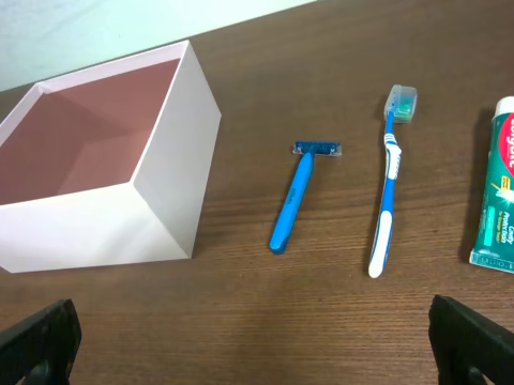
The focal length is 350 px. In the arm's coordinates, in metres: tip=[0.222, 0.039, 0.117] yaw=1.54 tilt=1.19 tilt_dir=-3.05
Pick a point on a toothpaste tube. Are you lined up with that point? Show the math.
Toothpaste tube: pixel (503, 251)
Where the gripper would land if lowered vertically: below the image
Error right in the image ≈ 0.122 m
Error up in the image ≈ 0.073 m
Image right, in the arm's axes = (cos(yaw), sin(yaw)) = (cos(1.54), sin(1.54)) = (0.031, 1.000)
Image up, in the arm's axes = (-sin(yaw), cos(yaw)) = (-1.000, 0.031)
Move = error right × image right + error up × image up = 0.122 × (0.031, 1.000) + 0.073 × (-1.000, 0.031) = (-0.069, 0.124) m
Target = tip + move = (0.222, 0.039) + (-0.069, 0.124) = (0.153, 0.163) m
Distance to move = √((-0.069)² + 0.124²) = 0.142 m
Lined up (within 0.02 m)? 0.142 ≥ 0.02, so no
